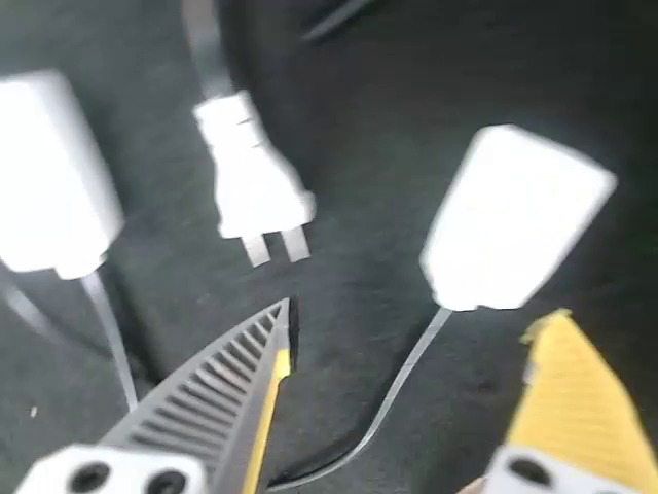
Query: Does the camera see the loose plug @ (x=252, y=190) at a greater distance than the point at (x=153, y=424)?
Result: yes
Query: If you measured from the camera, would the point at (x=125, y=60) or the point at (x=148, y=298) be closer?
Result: the point at (x=125, y=60)
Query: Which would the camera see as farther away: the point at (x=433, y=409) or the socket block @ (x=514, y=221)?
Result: the point at (x=433, y=409)
